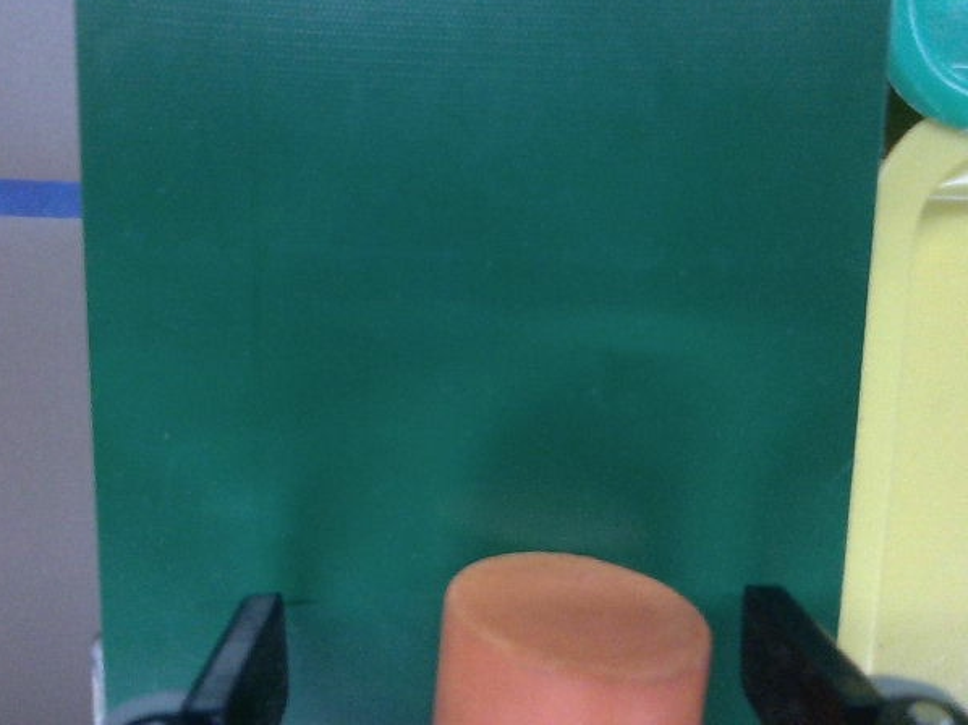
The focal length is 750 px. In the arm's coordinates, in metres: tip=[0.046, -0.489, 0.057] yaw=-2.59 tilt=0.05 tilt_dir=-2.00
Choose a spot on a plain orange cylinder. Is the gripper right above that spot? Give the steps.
Plain orange cylinder: at (556, 636)
Where the gripper would land: (508, 607)
Gap right in the picture ~ 0.004 m
Gap up in the picture ~ 0.009 m, ignoring height (the point only appears below the landing spot because of the viewpoint)
Picture right, in the arm's axes = (cos(yaw), sin(yaw)) = (cos(-2.59), sin(-2.59)) = (-0.852, -0.524)
Picture up, in the arm's axes = (-sin(yaw), cos(yaw)) = (0.524, -0.852)
Move = gap right * picture right + gap up * picture up = 0.004 * (-0.852, -0.524) + 0.009 * (0.524, -0.852) = (0.001, -0.010) m
Goal = tip + move = (0.046, -0.489) + (0.001, -0.010) = (0.047, -0.499) m
Distance to move = sqrt(0.001**2 + (-0.010)**2) = 0.010 m
Lined up (within 0.02 m)? 0.010 < 0.02, so yes
